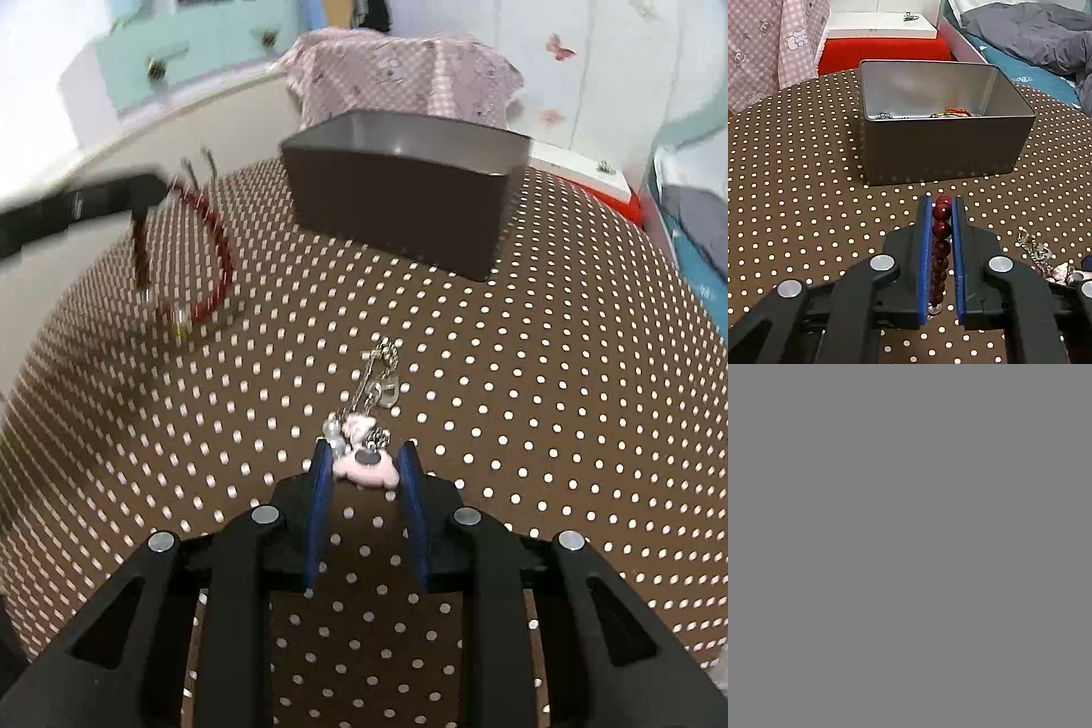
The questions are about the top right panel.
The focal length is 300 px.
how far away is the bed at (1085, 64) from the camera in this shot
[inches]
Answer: 39.1
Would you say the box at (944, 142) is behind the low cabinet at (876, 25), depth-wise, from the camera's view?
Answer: no
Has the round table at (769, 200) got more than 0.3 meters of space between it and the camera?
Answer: no
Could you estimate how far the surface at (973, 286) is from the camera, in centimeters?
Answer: 7.8
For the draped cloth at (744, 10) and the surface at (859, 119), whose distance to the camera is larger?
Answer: draped cloth at (744, 10)
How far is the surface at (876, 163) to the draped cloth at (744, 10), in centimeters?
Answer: 85.6
